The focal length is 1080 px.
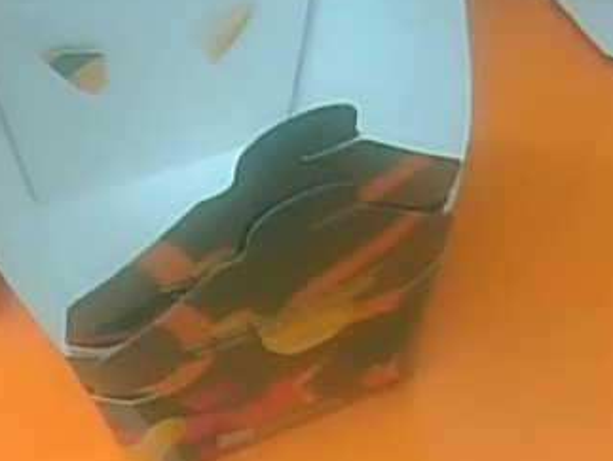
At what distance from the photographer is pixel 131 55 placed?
12.54 inches

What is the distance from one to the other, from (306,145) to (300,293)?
5.7cm

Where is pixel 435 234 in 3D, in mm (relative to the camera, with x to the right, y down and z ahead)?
(32, 1, 277)

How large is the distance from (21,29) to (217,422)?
12.1cm

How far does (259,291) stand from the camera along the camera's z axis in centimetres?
24.5

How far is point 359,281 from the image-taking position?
267 mm

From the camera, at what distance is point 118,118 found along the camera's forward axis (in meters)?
0.333

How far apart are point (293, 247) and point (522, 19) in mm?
240

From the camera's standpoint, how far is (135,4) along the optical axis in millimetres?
305

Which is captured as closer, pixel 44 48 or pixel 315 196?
pixel 315 196

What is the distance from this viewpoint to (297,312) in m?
0.261

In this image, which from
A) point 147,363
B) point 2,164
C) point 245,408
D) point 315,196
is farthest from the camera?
point 2,164

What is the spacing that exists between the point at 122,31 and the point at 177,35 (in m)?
0.017

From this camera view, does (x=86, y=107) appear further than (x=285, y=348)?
Yes

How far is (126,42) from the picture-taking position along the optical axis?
0.314 m

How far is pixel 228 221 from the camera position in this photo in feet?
0.715

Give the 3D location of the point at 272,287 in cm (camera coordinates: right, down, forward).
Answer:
(-0.8, 1.3, 24.7)

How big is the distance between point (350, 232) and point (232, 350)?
4.4 centimetres

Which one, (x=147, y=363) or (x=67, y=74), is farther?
(x=67, y=74)

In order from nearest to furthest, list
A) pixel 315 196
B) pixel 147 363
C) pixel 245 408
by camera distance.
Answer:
pixel 315 196, pixel 147 363, pixel 245 408

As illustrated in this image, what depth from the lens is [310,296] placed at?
0.848ft

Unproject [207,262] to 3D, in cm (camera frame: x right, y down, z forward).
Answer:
(-2.1, 0.7, 22.7)

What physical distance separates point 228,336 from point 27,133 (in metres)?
0.108
